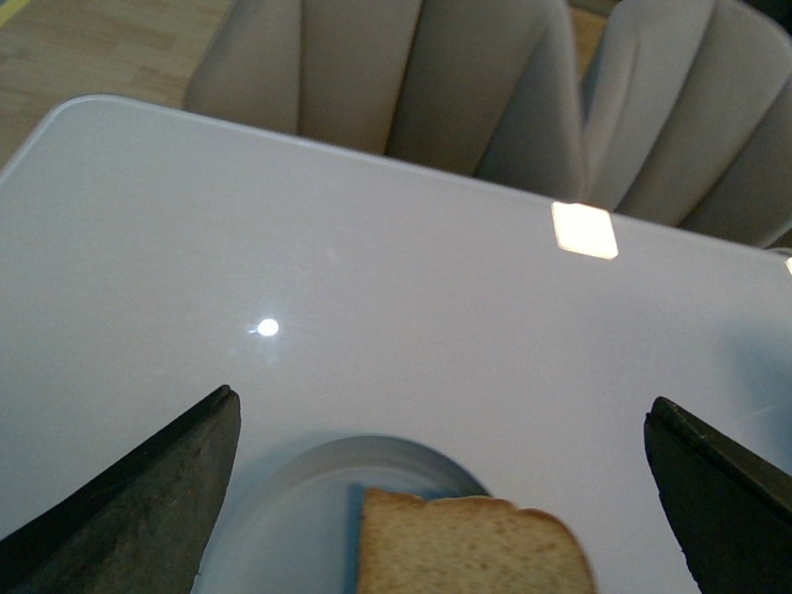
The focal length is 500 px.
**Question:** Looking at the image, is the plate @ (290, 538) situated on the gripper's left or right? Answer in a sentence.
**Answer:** I'd say left.

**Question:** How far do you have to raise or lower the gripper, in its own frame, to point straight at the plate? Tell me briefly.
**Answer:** Just 8.0 inches down.

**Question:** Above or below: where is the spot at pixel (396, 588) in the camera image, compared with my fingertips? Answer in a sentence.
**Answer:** The spot at pixel (396, 588) appears below the fingertips in the camera image.

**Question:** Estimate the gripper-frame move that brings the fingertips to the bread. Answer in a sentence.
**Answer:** It's 1.2 inches right, 8.0 inches down and 4.1 inches forward.

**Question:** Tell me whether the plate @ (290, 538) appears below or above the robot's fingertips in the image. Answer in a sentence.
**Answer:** In the image, the plate @ (290, 538) is below the robot's fingertips.

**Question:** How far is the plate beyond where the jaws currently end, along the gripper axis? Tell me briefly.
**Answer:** The plate: 4.3 inches.

